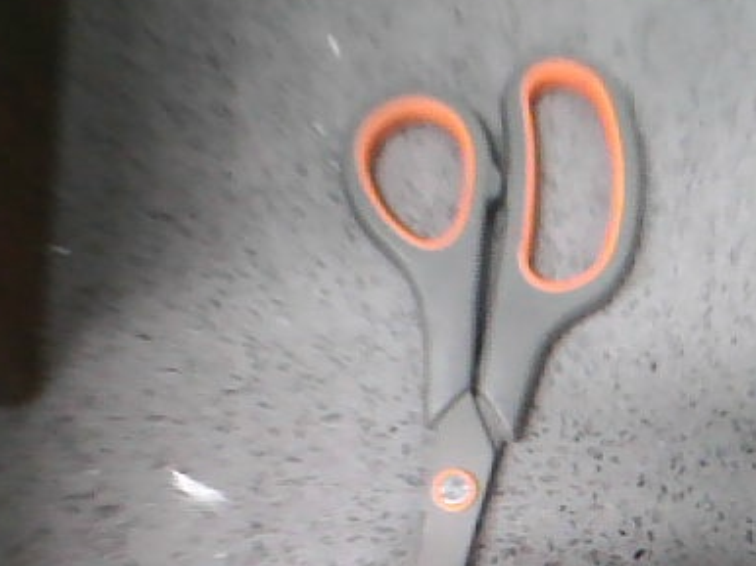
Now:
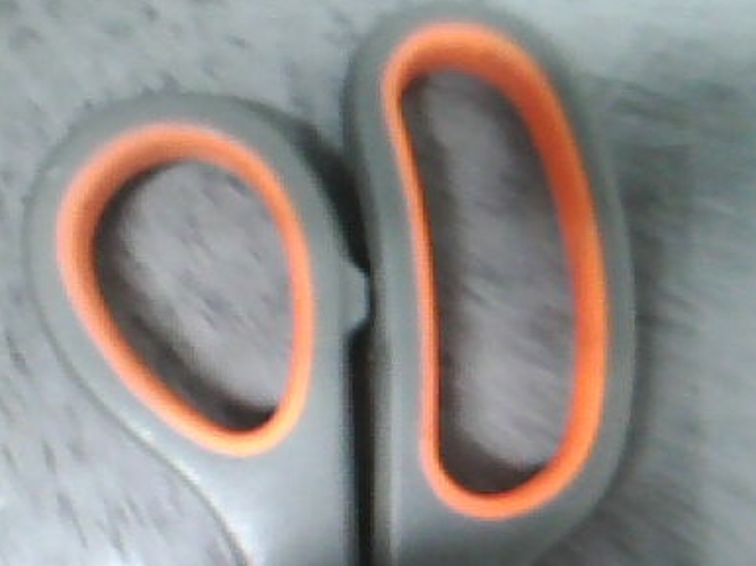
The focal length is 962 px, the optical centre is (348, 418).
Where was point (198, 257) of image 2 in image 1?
[451, 181]
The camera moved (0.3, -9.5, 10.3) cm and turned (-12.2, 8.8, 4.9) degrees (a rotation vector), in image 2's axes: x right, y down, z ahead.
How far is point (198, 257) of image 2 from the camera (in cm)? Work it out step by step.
In image 1: (451, 181)
Lens distortion: small
Corrected for the turn = (451, 181) rotated by (12.2, -8.8, -4.9) degrees = (273, -53)
Disparity in y = -53 - 257 = -310 px
Pixels from centre = -53 - 418 = -471 px
Depth = (focal length * move down - pixels from centre * move ahead) / disparity = (962 * (-9.5) - (-471) * 10.3) / (-310) = (-9139 - (-4851.3)) / (-310) = -4287.7 / (-310) = 13.8 cm
